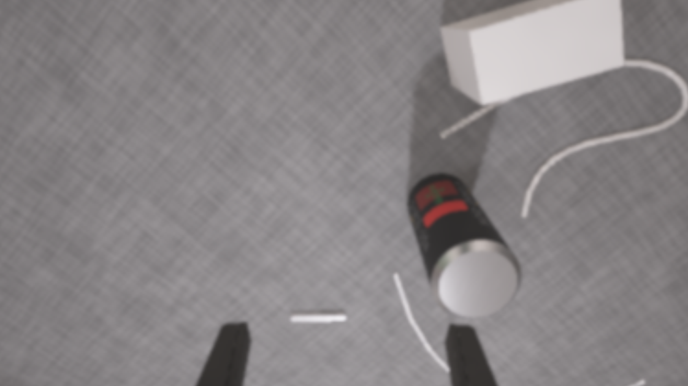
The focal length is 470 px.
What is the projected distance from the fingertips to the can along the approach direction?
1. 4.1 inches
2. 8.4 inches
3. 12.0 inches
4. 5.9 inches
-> 1
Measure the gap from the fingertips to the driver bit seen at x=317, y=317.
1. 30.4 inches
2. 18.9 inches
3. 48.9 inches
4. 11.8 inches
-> 4
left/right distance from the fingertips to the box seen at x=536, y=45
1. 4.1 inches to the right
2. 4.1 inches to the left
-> 1
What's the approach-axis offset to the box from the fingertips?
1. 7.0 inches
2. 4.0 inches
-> 1
